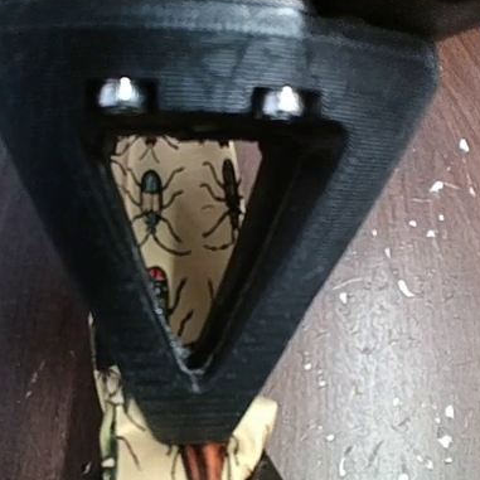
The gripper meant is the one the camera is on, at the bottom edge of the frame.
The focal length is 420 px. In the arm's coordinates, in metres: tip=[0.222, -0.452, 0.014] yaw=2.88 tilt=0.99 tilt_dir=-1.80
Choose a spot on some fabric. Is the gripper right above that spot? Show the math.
Fabric: pixel (194, 479)
Spot straight below the gripper: (186, 460)
Offset right in the image ≈ 0.003 m
Offset up in the image ≈ -0.005 m
Image right, in the arm's axes = (cos(yaw), sin(yaw)) = (cos(2.88), sin(2.88)) = (-0.966, 0.259)
Image up, in the arm's axes = (-sin(yaw), cos(yaw)) = (-0.259, -0.966)
Move = offset right × image right + offset up × image up = 0.003 × (-0.966, 0.259) + (-0.005) × (-0.259, -0.966) = (-0.002, 0.006) m
New position = tip + move = (0.222, -0.452) + (-0.002, 0.006) = (0.220, -0.446) m
Distance to move = √((-0.002)² + 0.006²) = 0.006 m
Lined up (within 0.02 m)? 0.006 < 0.02, so yes
